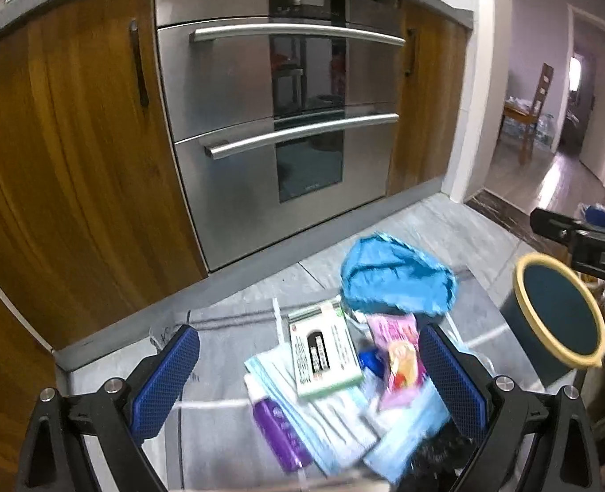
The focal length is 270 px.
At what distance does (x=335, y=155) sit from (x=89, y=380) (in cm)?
86.1

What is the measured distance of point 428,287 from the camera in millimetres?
361

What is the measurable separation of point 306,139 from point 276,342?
42.5cm

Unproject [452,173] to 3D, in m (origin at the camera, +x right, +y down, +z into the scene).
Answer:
(0.638, -0.314, 1.014)

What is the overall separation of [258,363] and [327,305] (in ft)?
0.384

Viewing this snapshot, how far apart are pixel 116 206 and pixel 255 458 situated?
0.444m

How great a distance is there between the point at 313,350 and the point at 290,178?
1.357 feet

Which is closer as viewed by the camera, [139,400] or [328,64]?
[139,400]

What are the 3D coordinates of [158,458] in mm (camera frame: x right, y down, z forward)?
(-281, 405, 351)

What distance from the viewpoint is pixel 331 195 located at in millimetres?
711

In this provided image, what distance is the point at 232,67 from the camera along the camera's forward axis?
1.278 feet

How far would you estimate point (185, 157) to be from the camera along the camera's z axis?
43.7cm

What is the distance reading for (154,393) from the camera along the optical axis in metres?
0.067

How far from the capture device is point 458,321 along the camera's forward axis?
1.150 feet

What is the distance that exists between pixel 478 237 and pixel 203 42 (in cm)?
101.2

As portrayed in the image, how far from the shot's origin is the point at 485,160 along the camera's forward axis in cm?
100.0

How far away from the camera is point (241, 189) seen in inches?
21.55

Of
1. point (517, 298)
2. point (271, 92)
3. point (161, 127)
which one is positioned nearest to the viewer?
point (517, 298)

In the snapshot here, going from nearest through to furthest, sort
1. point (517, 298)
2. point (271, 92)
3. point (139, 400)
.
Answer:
point (139, 400)
point (517, 298)
point (271, 92)

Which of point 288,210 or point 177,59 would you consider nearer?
point 177,59

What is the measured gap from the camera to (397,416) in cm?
22.2

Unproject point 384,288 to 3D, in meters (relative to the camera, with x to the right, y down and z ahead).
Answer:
(0.114, 0.058, 0.365)

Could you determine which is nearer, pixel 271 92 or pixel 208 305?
pixel 271 92
